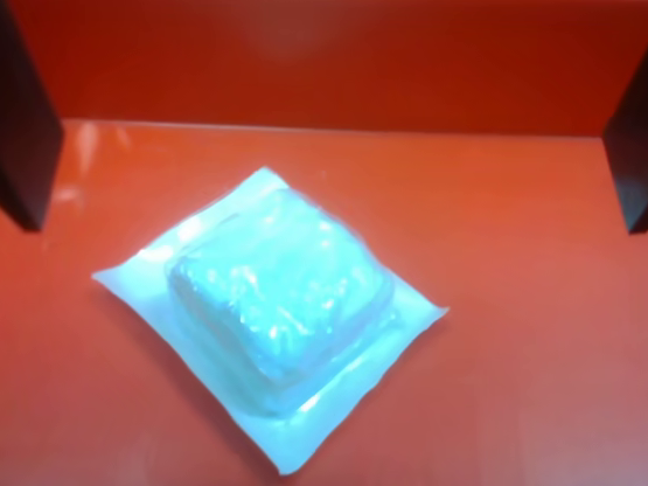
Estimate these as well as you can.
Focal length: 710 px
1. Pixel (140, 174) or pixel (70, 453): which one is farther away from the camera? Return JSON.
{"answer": "pixel (140, 174)"}
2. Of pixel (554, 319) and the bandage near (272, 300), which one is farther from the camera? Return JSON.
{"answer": "pixel (554, 319)"}
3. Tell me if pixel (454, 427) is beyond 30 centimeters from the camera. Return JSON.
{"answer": false}
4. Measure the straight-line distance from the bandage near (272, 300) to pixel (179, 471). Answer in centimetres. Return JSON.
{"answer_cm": 5.3}
